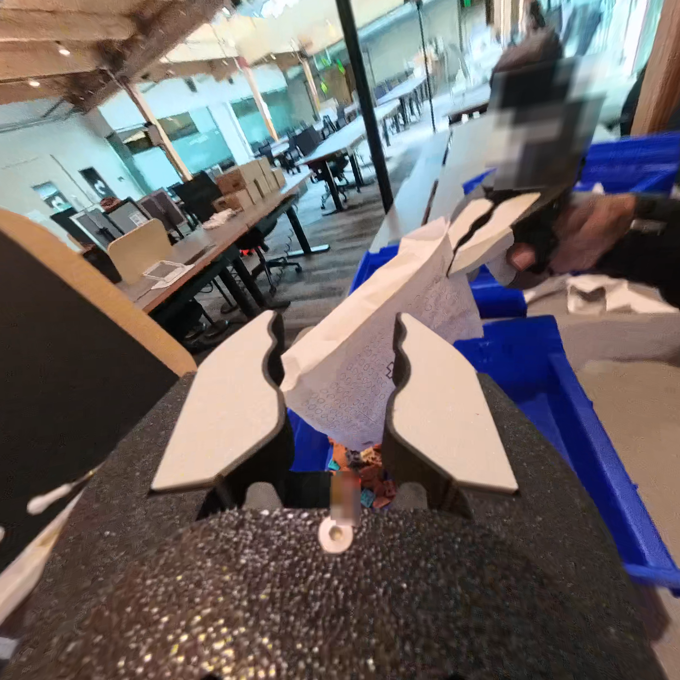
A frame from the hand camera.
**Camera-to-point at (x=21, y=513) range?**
0.21m

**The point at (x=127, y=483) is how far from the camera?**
0.06m

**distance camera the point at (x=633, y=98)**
1.39m

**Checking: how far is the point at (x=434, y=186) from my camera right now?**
1.25m

